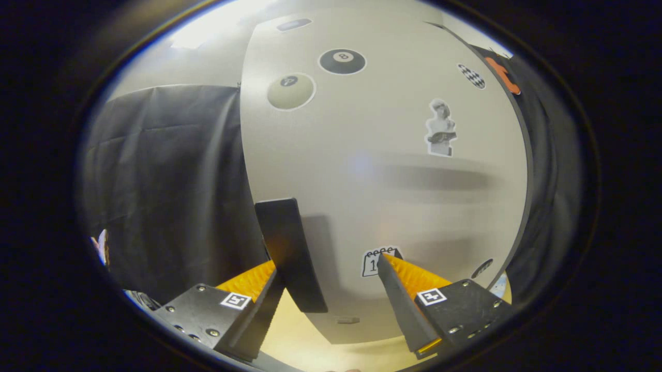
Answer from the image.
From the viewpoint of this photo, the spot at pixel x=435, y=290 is 3 inches away.
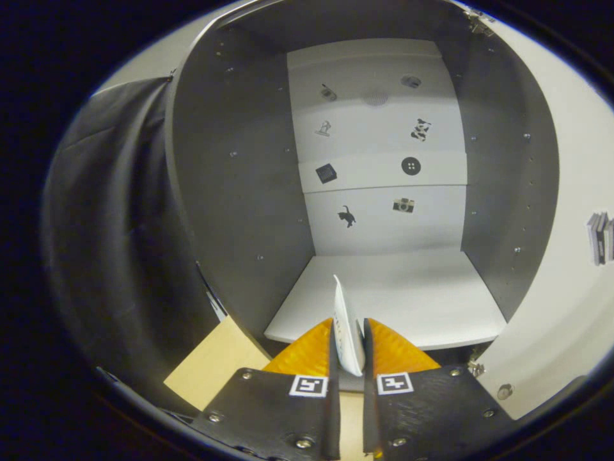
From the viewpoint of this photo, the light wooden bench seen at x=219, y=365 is 20 inches away.
